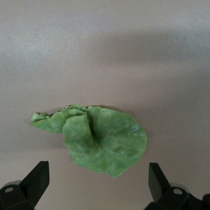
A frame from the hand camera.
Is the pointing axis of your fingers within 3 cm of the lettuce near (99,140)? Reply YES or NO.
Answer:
YES
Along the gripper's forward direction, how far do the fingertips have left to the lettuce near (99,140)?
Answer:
6.1 cm.
